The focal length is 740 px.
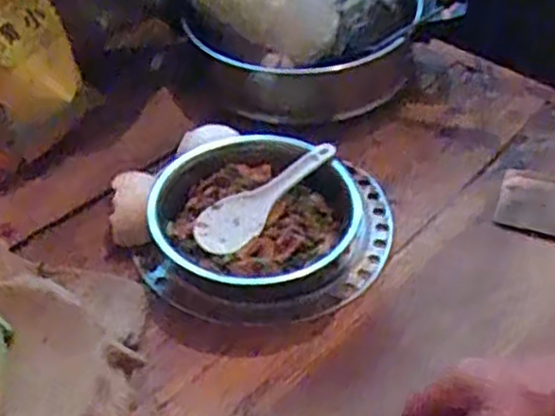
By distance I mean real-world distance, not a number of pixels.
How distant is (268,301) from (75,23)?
0.43 metres

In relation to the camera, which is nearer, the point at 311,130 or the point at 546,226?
the point at 546,226

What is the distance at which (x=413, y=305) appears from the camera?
0.76 meters

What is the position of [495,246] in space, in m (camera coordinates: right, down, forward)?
(0.234, 0.041, 0.802)

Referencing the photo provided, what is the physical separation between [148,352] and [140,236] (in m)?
0.13

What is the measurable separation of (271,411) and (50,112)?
16.60 inches

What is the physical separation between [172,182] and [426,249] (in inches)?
11.15

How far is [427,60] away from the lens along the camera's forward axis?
3.205ft

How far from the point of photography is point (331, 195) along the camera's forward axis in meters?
0.80

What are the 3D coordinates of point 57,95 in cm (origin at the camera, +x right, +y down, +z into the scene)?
(-25.0, -12.7, 83.6)

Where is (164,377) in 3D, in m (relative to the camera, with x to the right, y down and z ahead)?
(-0.106, 0.159, 0.693)

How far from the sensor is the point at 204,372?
0.70m

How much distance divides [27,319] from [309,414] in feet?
0.87

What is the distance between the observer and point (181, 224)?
786mm

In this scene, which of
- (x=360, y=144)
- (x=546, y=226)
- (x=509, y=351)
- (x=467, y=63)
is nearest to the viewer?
(x=509, y=351)

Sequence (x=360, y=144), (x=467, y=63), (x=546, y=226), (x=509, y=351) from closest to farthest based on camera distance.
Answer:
(x=509, y=351) < (x=546, y=226) < (x=360, y=144) < (x=467, y=63)

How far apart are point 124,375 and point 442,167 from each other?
463 mm

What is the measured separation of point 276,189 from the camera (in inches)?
31.26

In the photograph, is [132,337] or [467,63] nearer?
[132,337]

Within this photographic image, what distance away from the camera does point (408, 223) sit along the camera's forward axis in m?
0.83

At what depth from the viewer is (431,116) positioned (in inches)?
36.54

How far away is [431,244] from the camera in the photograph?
2.651 feet

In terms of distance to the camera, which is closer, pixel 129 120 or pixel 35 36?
pixel 35 36
